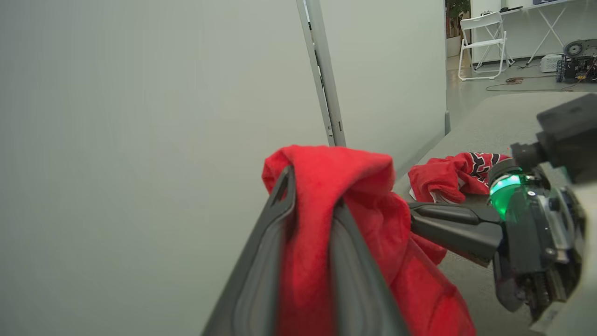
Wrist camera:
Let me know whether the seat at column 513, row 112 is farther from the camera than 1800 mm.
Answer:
No.
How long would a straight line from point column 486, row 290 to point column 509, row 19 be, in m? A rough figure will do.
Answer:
Approximately 4.09 m.
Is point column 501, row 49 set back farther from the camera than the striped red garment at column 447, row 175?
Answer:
Yes.
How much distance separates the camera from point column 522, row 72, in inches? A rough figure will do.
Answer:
Approximately 106 in.
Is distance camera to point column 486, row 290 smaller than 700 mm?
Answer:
Yes.
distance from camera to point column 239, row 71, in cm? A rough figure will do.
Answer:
Approximately 53 cm.
